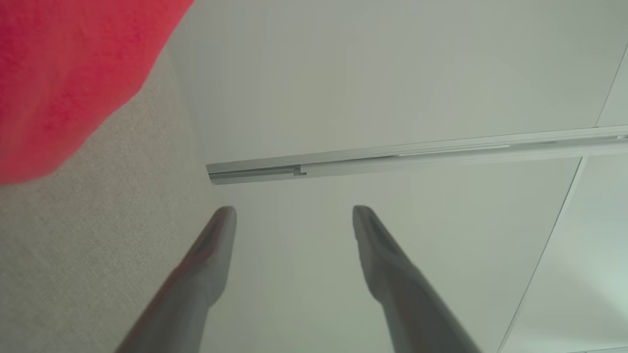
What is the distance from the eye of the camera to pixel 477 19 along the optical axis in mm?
626

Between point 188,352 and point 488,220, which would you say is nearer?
point 188,352

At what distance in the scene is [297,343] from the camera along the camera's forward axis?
3.697 ft

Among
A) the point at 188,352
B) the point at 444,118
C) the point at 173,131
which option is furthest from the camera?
the point at 444,118

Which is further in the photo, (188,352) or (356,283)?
(356,283)

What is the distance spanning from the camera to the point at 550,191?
826 mm

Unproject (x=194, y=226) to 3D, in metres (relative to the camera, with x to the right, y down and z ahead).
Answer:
(-0.137, 0.057, 0.323)

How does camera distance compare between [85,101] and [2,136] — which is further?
[85,101]

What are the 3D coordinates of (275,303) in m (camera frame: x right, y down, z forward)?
(-0.139, 0.458, 1.013)

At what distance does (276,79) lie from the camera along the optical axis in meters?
0.662

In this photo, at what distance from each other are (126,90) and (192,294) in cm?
14.5

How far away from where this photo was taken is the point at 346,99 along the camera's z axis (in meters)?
0.693

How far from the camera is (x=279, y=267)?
3.070ft

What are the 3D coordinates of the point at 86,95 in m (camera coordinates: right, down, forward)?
(-0.110, -0.040, 0.135)

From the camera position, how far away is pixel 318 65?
25.73 inches

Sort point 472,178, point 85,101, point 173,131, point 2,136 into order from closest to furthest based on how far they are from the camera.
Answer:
point 2,136 → point 85,101 → point 173,131 → point 472,178

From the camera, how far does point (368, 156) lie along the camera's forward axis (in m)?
0.772

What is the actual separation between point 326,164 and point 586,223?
814 millimetres

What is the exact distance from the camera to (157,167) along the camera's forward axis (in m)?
0.261

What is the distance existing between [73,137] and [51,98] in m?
0.029

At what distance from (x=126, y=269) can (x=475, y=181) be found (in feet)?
2.753

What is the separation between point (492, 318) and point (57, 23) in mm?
1372
